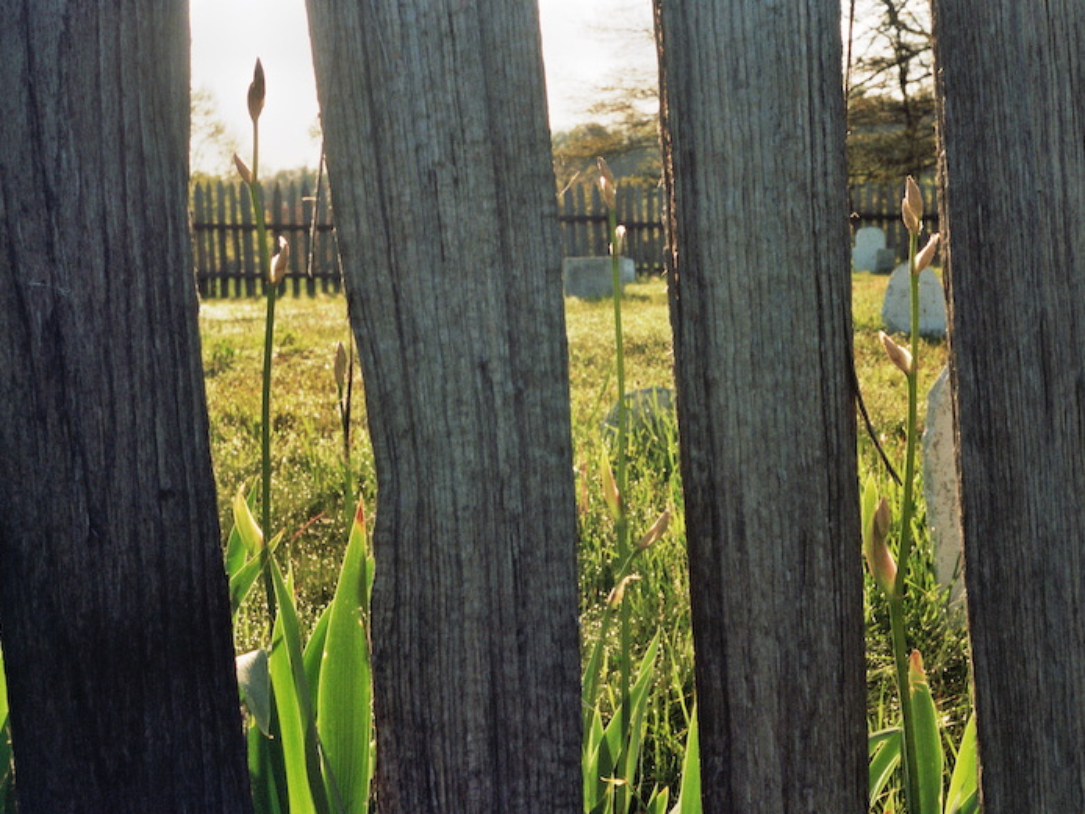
Is the tall flower stem @ <272, 313> nearer to the camera than the green stalk @ <623, 483>, or the other way round?
The tall flower stem
From this vantage point, how far off is the surface at <799, 169>? Measure in inches. Roughly is fine. Spell it out.
Thirty-four inches
The tall flower stem @ <272, 313> from the green stalk @ <623, 483>, distance? Measure in inches. Roughly is fine. Spell it out.
Eleven inches
